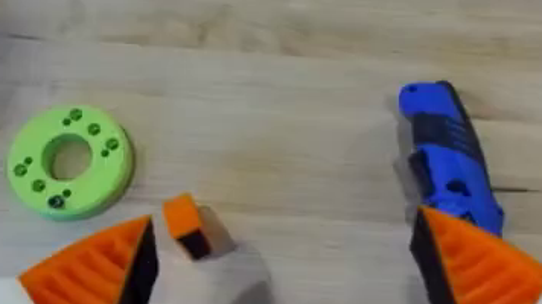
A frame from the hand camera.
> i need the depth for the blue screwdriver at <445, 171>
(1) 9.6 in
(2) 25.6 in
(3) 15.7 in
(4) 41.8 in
3
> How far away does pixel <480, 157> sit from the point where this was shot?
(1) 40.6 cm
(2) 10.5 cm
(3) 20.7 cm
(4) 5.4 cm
1
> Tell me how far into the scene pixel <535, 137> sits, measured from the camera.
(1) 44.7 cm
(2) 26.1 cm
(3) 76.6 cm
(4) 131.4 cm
1
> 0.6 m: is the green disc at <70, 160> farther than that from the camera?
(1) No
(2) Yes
1
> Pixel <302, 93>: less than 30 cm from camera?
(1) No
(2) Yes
1
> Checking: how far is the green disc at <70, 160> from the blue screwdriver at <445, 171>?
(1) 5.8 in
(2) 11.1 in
2
